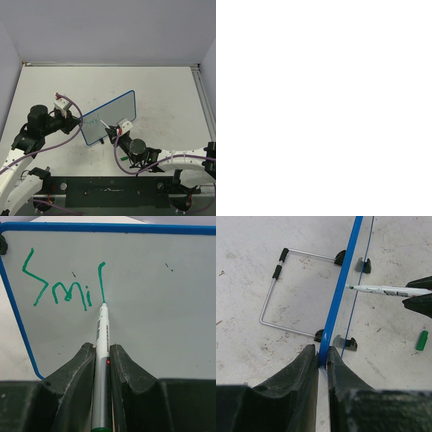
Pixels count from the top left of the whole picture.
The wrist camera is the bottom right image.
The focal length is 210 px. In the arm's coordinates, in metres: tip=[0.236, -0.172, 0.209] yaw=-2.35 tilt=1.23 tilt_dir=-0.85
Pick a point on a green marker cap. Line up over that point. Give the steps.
Green marker cap: pixel (422, 340)
Spot straight below the gripper: (321, 349)
Offset right in the image ≈ 0.220 m
Offset up in the image ≈ 0.071 m
Image right, in the arm's axes = (cos(yaw), sin(yaw)) = (cos(-2.35), sin(-2.35)) = (-0.703, -0.711)
Image up, in the arm's axes = (-sin(yaw), cos(yaw)) = (0.711, -0.703)
Move = offset right · image right + offset up · image up = 0.220 · (-0.703, -0.711) + 0.071 · (0.711, -0.703) = (-0.104, -0.206) m
New position = tip + move = (0.236, -0.172) + (-0.104, -0.206) = (0.132, -0.378) m
Length of the move = √((-0.104)² + (-0.206)²) = 0.231 m
Lined up already (within 0.02 m)? 0.231 ≥ 0.02, so no
